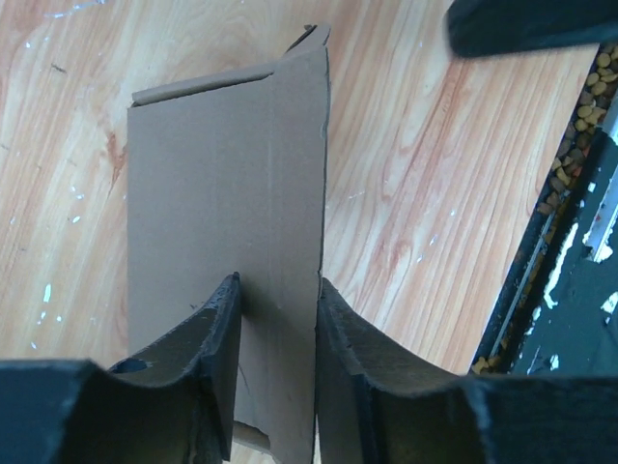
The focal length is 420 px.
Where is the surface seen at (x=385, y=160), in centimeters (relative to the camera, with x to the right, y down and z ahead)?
(3.7, -3.5, 20.8)

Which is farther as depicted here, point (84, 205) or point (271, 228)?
point (84, 205)

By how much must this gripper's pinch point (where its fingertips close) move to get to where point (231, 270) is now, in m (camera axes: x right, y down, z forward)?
(-0.017, -0.005, 0.000)

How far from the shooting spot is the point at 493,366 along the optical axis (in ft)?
0.741

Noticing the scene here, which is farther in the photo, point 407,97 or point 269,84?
point 407,97

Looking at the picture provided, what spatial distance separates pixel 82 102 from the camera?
18.8 cm

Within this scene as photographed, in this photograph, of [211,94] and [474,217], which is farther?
[474,217]

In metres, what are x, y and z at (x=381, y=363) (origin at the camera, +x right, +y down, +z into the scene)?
(0.013, 0.024, 0.077)

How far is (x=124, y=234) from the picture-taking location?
194 millimetres

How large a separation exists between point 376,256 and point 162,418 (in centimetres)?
17.1

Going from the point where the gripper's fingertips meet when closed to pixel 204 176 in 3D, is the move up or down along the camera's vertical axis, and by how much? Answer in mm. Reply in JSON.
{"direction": "up", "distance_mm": 40}

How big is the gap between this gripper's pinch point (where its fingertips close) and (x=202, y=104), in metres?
0.072

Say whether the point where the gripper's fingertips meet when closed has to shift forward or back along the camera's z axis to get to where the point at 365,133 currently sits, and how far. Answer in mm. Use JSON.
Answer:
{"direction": "forward", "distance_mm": 57}

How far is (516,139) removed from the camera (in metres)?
0.216

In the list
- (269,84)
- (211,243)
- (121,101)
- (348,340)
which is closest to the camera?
(348,340)

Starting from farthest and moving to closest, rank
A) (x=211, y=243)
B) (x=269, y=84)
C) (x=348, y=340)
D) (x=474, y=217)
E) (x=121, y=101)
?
(x=474, y=217) > (x=121, y=101) > (x=211, y=243) > (x=269, y=84) > (x=348, y=340)

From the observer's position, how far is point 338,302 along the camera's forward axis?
11.8 cm

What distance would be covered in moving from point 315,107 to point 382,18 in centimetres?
11.1

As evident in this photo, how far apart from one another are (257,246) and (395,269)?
0.311ft

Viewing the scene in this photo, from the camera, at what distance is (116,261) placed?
0.194 meters

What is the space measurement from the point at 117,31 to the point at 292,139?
122mm

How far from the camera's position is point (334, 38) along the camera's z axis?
20.1 cm

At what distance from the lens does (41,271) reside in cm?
19.0

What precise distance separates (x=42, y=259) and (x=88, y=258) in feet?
0.070

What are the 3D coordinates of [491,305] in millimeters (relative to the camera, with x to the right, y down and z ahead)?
(93, 38, 219)

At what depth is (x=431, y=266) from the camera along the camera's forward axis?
8.42 inches

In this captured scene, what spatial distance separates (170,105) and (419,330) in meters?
0.158
